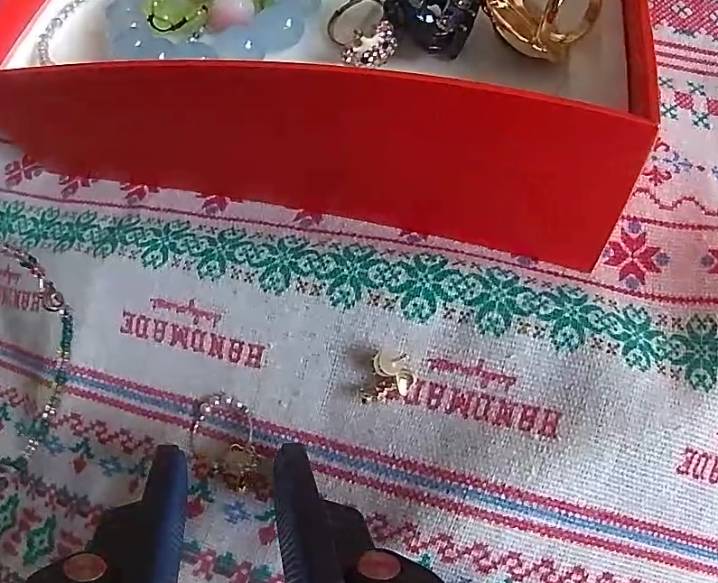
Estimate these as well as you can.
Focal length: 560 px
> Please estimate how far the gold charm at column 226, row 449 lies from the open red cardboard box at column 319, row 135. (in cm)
7.6
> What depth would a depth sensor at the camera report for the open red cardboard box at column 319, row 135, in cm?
11.4
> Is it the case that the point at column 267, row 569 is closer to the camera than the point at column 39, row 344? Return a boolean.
true
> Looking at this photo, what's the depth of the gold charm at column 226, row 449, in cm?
12.8
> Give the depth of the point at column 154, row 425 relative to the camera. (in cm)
13.1
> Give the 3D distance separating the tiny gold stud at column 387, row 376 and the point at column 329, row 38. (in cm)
8.1
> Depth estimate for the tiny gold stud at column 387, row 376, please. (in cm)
12.5
